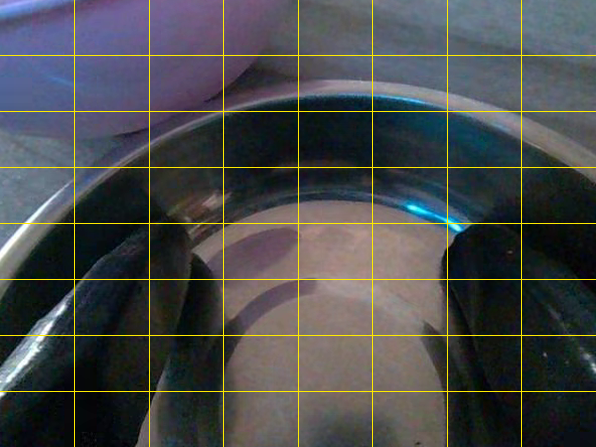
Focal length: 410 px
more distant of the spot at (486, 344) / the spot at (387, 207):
The spot at (387, 207)
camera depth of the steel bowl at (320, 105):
9.3 cm
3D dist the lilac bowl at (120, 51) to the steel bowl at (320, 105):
4.4 cm
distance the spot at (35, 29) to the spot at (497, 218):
10.3 cm
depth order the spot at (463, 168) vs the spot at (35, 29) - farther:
The spot at (463, 168)
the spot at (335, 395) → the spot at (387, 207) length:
4.8 cm
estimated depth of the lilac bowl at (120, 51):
7.9 cm
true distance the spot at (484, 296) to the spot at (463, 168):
3.1 cm
